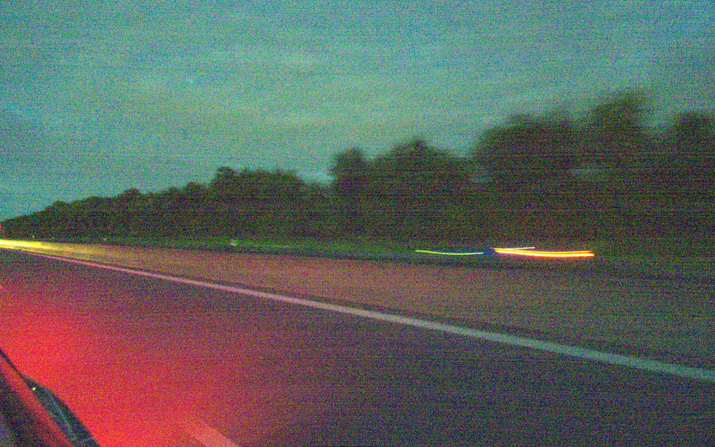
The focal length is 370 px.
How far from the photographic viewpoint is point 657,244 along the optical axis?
22624mm

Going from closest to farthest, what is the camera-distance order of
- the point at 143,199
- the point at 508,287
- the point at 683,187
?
the point at 508,287
the point at 683,187
the point at 143,199

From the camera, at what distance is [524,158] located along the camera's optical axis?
29110 millimetres

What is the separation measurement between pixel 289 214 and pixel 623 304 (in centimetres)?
4255

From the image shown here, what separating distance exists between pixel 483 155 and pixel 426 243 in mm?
8993

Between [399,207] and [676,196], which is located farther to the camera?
[399,207]

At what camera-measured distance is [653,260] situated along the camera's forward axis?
276 inches

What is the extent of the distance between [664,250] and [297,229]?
33976 millimetres

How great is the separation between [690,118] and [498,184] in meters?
12.1

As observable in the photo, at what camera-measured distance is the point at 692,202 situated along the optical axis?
22.1 meters

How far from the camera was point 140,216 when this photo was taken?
79.0 metres

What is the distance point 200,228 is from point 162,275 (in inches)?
2037

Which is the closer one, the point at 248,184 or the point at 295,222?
the point at 295,222

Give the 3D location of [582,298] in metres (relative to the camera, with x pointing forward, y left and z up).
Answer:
(4.78, -2.97, -0.96)

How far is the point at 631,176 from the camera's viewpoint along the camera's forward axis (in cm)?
2493

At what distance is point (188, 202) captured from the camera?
61.2 meters

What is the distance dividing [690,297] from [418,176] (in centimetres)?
2931

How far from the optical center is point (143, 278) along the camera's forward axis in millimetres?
11324

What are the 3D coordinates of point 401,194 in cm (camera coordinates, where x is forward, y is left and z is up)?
(3607, -483, 263)

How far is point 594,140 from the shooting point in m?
25.5

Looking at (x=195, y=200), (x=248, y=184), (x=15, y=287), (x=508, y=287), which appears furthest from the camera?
(x=195, y=200)

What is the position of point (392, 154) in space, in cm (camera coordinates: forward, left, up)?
(3590, -389, 636)

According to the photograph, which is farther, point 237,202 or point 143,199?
point 143,199
